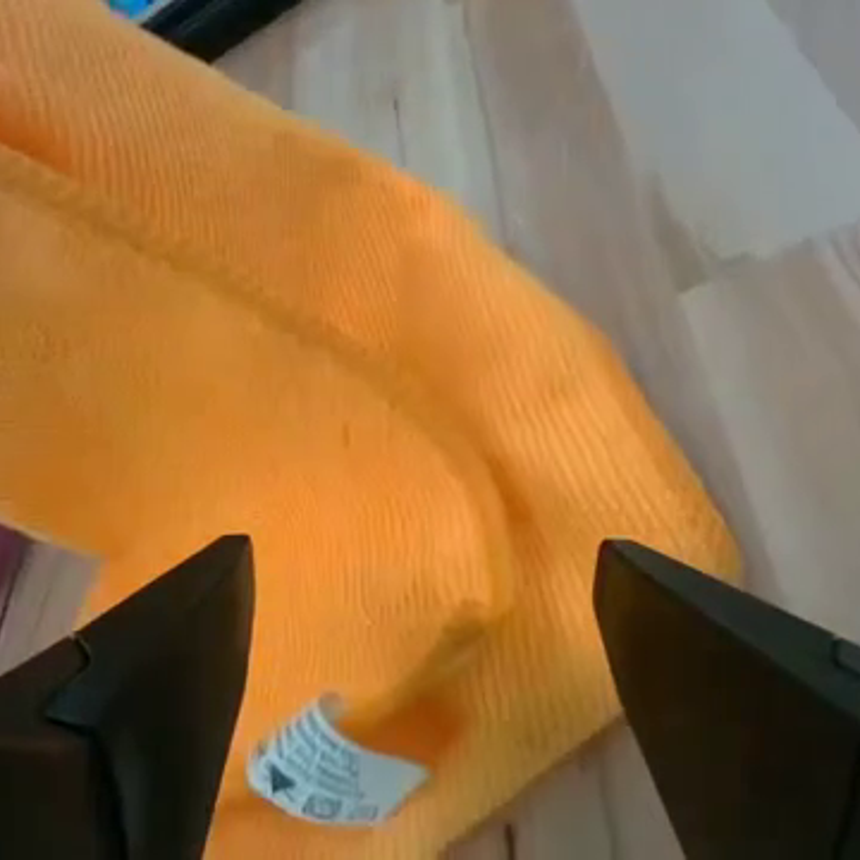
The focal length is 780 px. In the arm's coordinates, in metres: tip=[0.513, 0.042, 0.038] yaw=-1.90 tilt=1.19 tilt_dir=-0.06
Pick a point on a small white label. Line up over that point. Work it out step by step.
Small white label: at (330, 770)
Where the gripper would land: (522, 652)
Gap right in the picture: about -0.029 m
Gap up in the picture: about -0.016 m
Picture right, in the arm's axes = (cos(yaw), sin(yaw)) = (cos(-1.90), sin(-1.90)) = (-0.323, -0.946)
Picture up, in the arm's axes = (-sin(yaw), cos(yaw)) = (0.946, -0.323)
Move = gap right * picture right + gap up * picture up = -0.029 * (-0.323, -0.946) + (-0.016) * (0.946, -0.323) = (-0.006, 0.033) m
Target = tip + move = (0.513, 0.042) + (-0.006, 0.033) = (0.507, 0.075) m
Distance to move = sqrt((-0.006)^2 + 0.033^2) = 0.034 m
Lined up before the move (within 0.02 m)? 0.034 >= 0.02, so no
